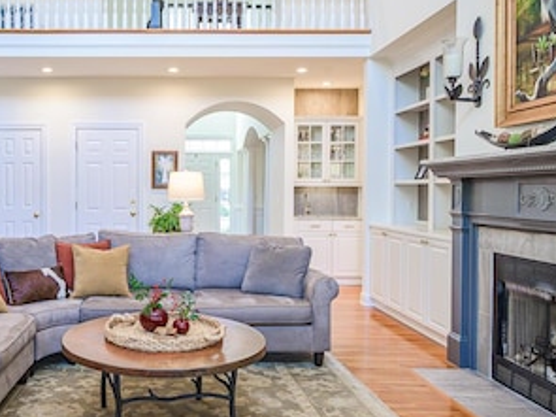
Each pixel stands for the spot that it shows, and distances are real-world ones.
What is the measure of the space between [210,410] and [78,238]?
1.91 m

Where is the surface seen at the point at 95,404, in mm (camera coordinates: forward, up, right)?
(2904, -1088, -1016)

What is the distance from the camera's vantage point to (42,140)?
652cm

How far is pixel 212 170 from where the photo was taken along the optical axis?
1098 cm

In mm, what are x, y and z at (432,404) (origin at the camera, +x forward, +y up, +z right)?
(3395, -1109, 829)

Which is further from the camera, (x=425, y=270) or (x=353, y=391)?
(x=425, y=270)

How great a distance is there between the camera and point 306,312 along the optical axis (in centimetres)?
387

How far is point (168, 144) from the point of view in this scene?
685 centimetres

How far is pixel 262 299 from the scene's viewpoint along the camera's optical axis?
400 cm

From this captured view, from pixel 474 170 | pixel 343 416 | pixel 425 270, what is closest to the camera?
pixel 343 416

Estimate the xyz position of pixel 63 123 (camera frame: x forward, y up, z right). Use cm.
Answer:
(657, 109, -275)

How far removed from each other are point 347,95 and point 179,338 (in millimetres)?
5722

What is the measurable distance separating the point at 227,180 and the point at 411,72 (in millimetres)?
5657

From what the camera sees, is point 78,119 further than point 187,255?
Yes

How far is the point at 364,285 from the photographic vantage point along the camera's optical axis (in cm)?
607

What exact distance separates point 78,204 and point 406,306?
4.03 meters

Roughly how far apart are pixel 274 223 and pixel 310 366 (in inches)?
155

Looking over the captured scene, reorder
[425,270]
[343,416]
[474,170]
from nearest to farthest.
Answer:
[343,416] → [474,170] → [425,270]

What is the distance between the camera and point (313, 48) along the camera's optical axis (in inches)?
231

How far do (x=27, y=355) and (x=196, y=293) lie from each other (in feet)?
4.53

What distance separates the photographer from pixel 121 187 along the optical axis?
6.75 metres

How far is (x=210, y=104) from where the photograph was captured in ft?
22.9

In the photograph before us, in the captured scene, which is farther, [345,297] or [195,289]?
[345,297]
